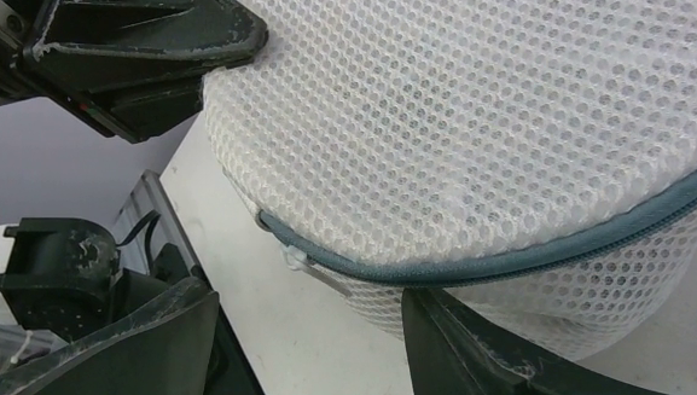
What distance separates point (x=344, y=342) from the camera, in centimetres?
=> 32.6 cm
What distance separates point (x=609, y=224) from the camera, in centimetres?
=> 11.3 cm
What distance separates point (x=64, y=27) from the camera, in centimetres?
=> 18.3 cm
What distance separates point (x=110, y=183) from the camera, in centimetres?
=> 69.5 cm
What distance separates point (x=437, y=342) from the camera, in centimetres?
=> 10.8 cm
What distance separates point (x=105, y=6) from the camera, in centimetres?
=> 18.7 cm
